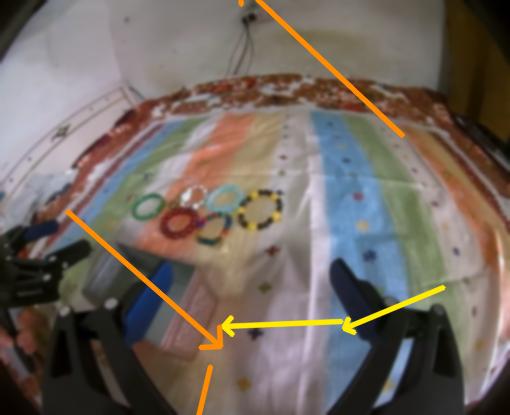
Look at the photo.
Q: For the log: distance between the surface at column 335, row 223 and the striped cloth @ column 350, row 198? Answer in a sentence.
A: The estimated distance from the striped cloth @ column 350, row 198 to the surface at column 335, row 223 is 69mm.
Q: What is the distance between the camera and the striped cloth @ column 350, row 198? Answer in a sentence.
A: The depth at the striped cloth @ column 350, row 198 is 306mm.
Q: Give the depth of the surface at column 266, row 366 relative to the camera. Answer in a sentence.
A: The camera is separated from the surface at column 266, row 366 by 143mm.
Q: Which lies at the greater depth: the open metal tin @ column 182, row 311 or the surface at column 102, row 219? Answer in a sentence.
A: In this photo, of the open metal tin @ column 182, row 311 and the surface at column 102, row 219, the more distant one is the surface at column 102, row 219.
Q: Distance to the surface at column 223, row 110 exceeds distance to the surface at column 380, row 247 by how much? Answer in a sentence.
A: With the surface at column 380, row 247 set to zero depth, the surface at column 223, row 110 sits at 471mm.
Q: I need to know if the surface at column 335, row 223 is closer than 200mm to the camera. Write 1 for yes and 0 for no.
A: 0
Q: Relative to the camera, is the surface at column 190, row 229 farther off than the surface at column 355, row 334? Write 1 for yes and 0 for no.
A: 1
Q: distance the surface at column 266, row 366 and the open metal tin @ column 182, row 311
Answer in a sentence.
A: A straight line from the surface at column 266, row 366 to the open metal tin @ column 182, row 311 would be 97mm long.
